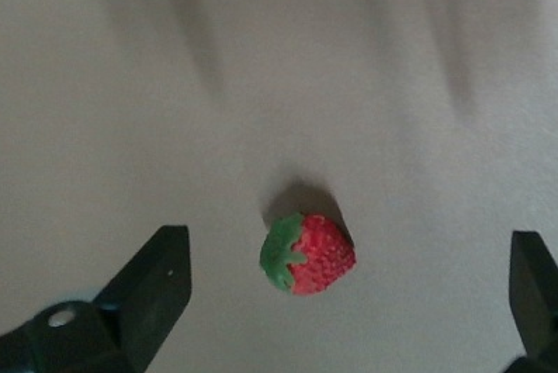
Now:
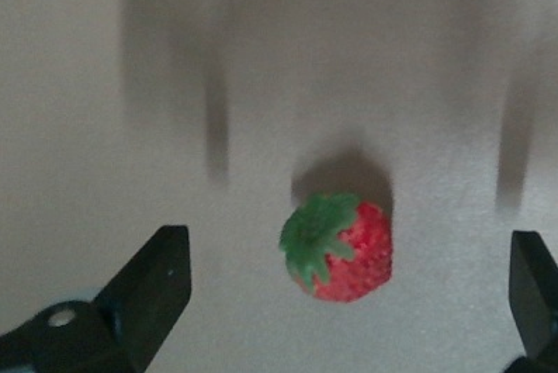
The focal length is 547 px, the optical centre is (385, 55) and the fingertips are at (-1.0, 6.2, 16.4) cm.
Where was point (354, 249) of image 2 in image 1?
[306, 254]
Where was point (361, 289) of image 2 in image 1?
[324, 279]
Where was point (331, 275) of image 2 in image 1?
[295, 277]
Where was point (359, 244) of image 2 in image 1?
[309, 248]
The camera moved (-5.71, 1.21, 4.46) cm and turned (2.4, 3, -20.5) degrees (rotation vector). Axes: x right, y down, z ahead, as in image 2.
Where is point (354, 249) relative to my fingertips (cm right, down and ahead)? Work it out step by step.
Same point in image 1: (306, 254)
Lens distortion: small
With the camera's turn undone = (306, 254) rotated by (-2.4, -3, 20.5) degrees = (205, 236)
Disparity in x = 205 − 354 = -149 px
Pixels from centre = 205 − 385 = -180 px
Depth = (focal length × move right − pixels from centre × move ahead) ÷ disparity = (547 × (-5.71) − (-180) × 4.46) ÷ (-149) = (-3123.37 − (-802.8)) ÷ (-149) = -2320.57 ÷ (-149) = 15.6 cm
Right of the camera = (x − centre x) × depth ÷ focal length = (354 − 385) × 15.6 ÷ 547 = -0.9 cm
Down from the camera = (y − centre y) × depth ÷ focal length = (249 − 55) × 15.6 ÷ 547 = 5.5 cm
From the fingertips = (right, down, depth) − fingertips = (-0.9, 5.5, 15.6) − (-1.0, 6.2, 16.4) = (0.1, -0.7, -0.8) cm
Would closing now pinch that exact spot? yes
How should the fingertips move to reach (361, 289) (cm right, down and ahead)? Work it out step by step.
Same point in image 1: (324, 279)
Lens distortion: small
With the camera's turn undone = (324, 279) rotated by (-2.4, -3, 20.5) degrees = (213, 266)
Disparity in x = 213 − 361 = -148 px
Pixels from centre = 213 − 385 = -172 px
Depth = (focal length × move right − pixels from centre × move ahead) ÷ disparity = (547 × (-5.71) − (-172) × 4.46) ÷ (-148) = (-3123.37 − (-767.12)) ÷ (-148) = -2356.25 ÷ (-148) = 15.9 cm
Right of the camera = (x − centre x) × depth ÷ focal length = (361 − 385) × 15.9 ÷ 547 = -0.7 cm
Down from the camera = (y − centre y) × depth ÷ focal length = (289 − 55) × 15.9 ÷ 547 = 6.8 cm
From the fingertips = (right, down, depth) − fingertips = (-0.7, 6.8, 15.9) − (-1.0, 6.2, 16.4) = (0.3, 0.6, -0.5) cm
Would closing now pinch that exact spot? yes
